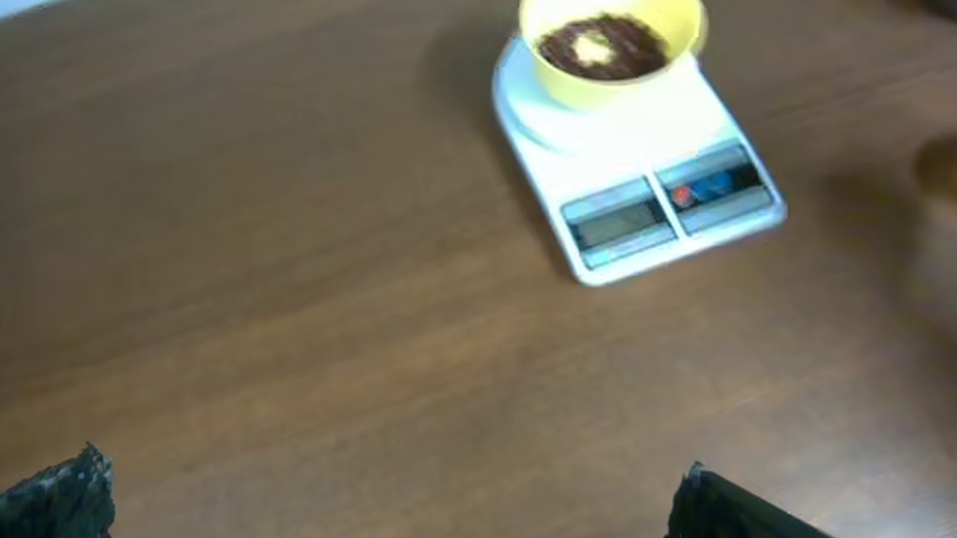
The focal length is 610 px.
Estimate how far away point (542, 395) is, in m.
0.40
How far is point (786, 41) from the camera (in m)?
0.49
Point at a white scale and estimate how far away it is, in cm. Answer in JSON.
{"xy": [650, 179], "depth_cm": 42.9}
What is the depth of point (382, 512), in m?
0.38
